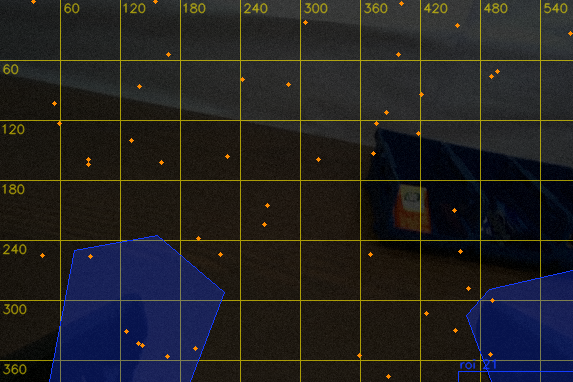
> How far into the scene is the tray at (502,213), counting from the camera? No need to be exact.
420 mm.
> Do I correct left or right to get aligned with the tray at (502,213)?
Right.
